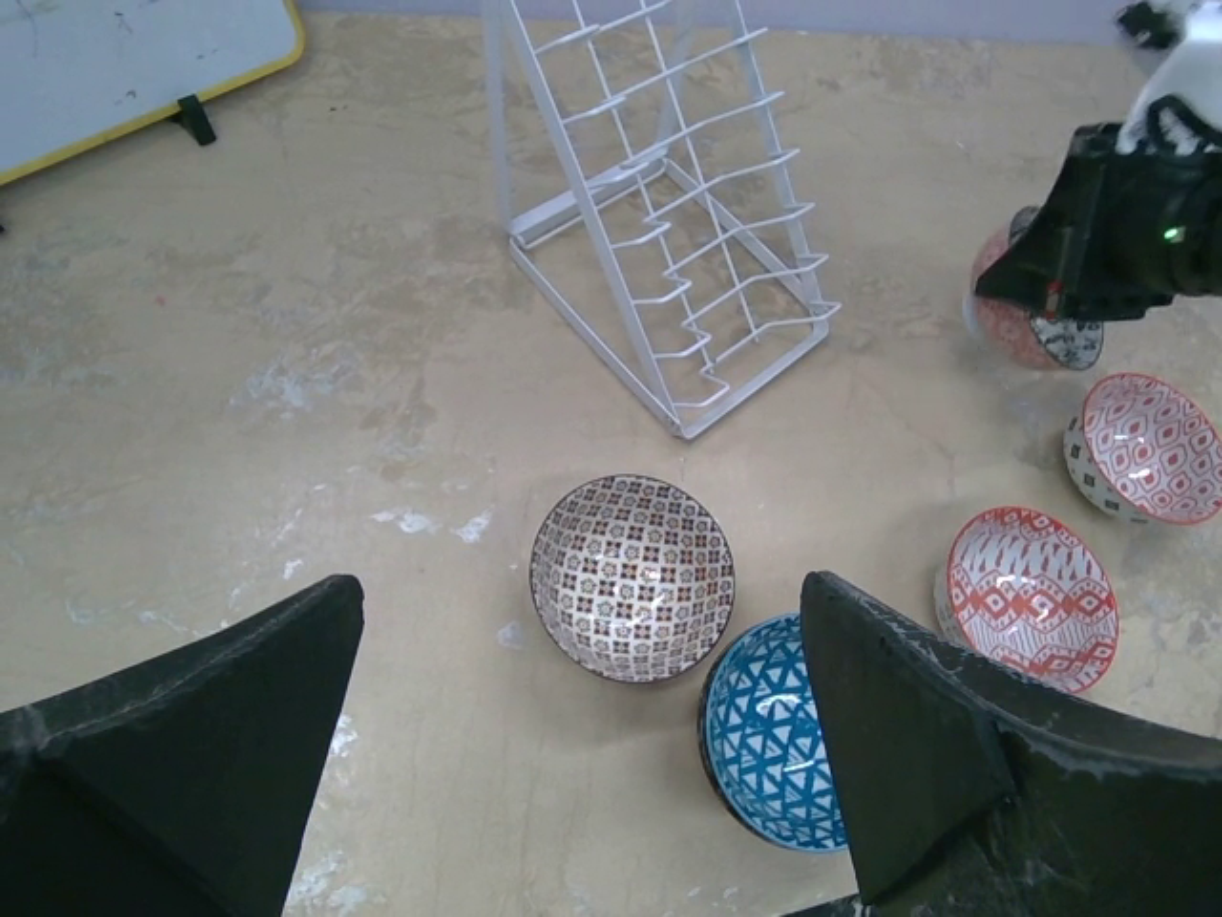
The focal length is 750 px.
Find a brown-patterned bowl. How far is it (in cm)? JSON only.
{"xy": [631, 558], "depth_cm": 46.1}
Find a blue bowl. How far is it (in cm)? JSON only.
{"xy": [760, 736], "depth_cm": 42.0}
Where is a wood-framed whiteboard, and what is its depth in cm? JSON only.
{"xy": [96, 71], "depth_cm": 47.4}
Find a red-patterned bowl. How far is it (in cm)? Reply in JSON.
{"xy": [1024, 597], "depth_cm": 50.2}
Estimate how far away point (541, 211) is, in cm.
54.6
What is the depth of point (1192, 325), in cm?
65.9
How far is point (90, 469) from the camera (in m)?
0.429
